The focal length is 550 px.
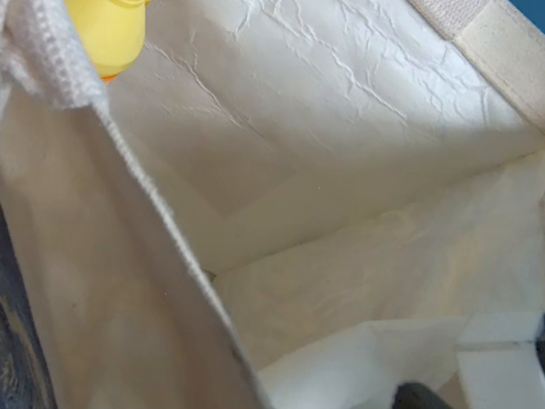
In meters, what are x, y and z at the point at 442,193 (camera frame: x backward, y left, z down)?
(-0.356, -0.092, -0.009)

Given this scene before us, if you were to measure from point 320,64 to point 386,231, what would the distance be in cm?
10.8

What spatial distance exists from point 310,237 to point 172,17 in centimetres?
17.6

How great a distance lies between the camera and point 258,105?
1.112 feet

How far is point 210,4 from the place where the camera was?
0.969ft

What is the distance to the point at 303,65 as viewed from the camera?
315mm

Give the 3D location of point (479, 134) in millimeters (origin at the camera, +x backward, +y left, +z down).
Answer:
(-331, -105, -38)

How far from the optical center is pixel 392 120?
0.329 m

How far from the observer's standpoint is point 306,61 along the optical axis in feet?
1.029

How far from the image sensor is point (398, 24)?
304 millimetres

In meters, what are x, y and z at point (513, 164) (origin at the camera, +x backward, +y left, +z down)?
(-0.336, -0.122, -0.024)

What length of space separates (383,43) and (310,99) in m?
0.048

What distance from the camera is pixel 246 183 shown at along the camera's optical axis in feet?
1.285

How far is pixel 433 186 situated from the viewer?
35.6 centimetres

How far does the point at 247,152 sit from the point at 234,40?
82mm

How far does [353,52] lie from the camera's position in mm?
310
